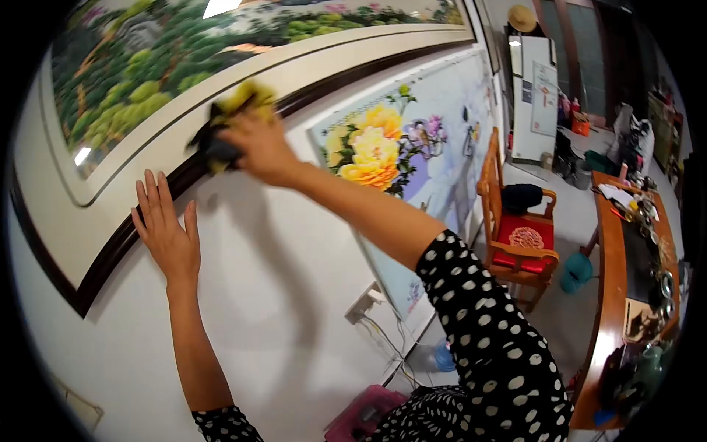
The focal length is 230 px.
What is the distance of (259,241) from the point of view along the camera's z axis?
0.47 meters

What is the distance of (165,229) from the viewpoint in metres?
0.23

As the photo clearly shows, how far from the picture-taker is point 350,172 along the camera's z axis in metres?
0.58

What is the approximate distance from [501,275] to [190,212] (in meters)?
1.52

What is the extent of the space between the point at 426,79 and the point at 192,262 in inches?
37.08

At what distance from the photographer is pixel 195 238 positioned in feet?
0.88

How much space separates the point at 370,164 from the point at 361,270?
0.34 m

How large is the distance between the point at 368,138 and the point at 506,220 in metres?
1.25

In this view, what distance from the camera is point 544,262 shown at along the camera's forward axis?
2.802 ft

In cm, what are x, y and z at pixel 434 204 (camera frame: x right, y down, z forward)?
(36.6, -1.9, 98.5)

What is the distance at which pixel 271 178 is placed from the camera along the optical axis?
30.1cm

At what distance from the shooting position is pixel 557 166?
186.5 centimetres

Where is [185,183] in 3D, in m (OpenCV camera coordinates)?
(-0.264, -0.040, 0.280)

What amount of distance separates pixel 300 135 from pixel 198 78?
0.26 metres

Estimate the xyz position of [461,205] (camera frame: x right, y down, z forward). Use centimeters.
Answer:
(66.4, -2.2, 129.6)

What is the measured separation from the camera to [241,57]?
31.0 cm

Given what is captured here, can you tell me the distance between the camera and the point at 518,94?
1.96 meters
